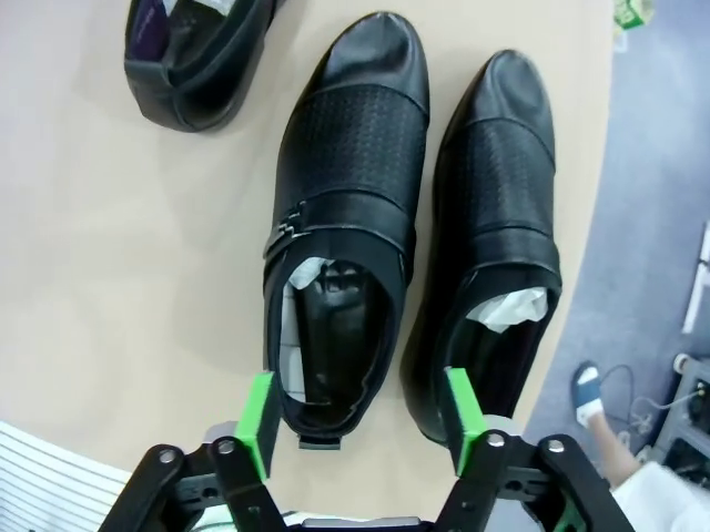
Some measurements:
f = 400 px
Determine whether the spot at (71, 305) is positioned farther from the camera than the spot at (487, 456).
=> yes
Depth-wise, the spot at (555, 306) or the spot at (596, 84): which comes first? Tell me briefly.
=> the spot at (555, 306)
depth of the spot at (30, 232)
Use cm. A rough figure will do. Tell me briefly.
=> 25 centimeters.
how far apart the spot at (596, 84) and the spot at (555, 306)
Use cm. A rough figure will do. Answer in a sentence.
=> They're about 21 centimeters apart.
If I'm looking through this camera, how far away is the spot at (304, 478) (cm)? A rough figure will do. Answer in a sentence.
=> The depth is 31 centimeters.
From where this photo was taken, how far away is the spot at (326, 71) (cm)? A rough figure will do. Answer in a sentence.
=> It's roughly 23 centimeters from the lens.
